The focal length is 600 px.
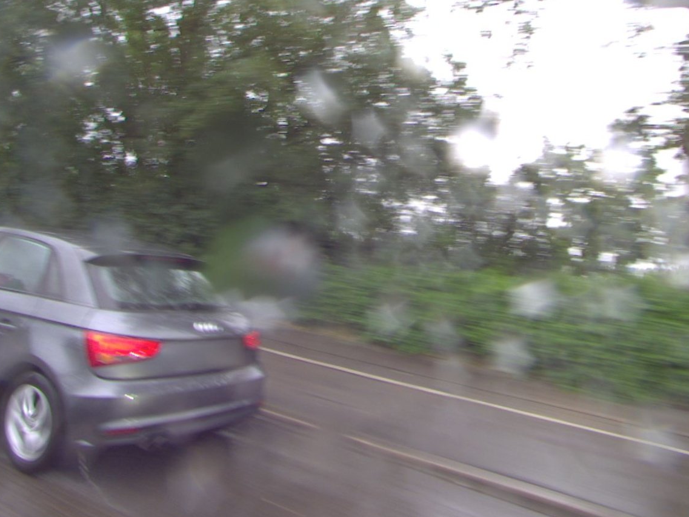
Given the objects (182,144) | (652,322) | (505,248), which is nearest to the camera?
(652,322)

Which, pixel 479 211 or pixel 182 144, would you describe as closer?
pixel 479 211

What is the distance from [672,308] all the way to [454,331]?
295cm

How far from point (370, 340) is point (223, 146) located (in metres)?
4.76

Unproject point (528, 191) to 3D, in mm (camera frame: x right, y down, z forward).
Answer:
(4295, -1514, 13824)

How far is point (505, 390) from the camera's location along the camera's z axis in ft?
24.7

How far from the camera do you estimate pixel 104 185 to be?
13.7 meters

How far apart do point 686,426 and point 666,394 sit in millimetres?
750

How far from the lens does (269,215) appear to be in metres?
11.3

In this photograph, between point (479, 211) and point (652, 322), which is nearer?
point (652, 322)

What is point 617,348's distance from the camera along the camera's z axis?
24.5 ft

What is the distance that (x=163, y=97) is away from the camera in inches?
506

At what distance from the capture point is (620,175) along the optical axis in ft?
46.3

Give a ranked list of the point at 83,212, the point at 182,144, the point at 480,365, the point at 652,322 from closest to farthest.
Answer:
the point at 652,322
the point at 480,365
the point at 182,144
the point at 83,212

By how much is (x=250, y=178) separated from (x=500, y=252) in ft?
21.4

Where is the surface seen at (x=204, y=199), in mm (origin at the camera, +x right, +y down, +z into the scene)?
(-2847, -1163, 12288)

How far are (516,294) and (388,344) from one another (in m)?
2.09

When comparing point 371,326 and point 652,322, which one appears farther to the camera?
point 371,326

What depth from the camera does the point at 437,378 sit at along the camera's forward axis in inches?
305

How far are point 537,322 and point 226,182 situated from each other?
6.58 m

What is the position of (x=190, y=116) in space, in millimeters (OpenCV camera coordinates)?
(-2958, -2635, 11637)

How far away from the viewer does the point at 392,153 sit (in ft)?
45.8

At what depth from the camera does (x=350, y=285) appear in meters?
10.4
